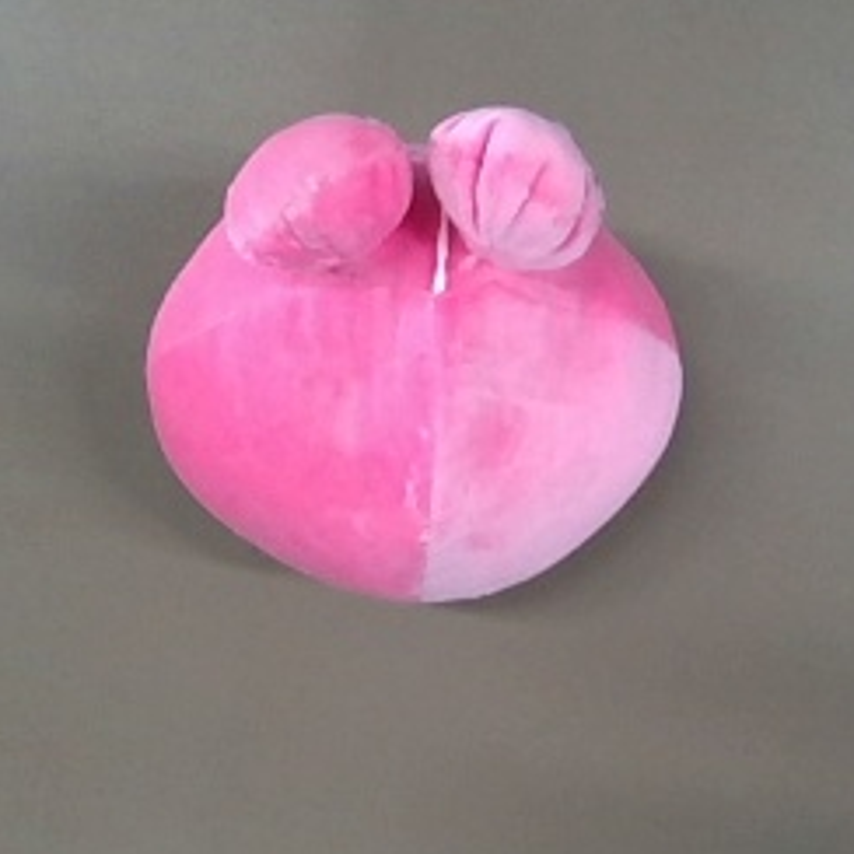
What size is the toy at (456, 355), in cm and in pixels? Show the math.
Actual span ~ 18.4 cm
Edges: (147, 369), (672, 346)
Apparent span = sqrt((672 - 147)**2 + (369 - 346)**2) = 526 px
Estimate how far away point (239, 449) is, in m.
0.46
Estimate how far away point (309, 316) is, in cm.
42.5
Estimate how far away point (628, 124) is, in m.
0.55
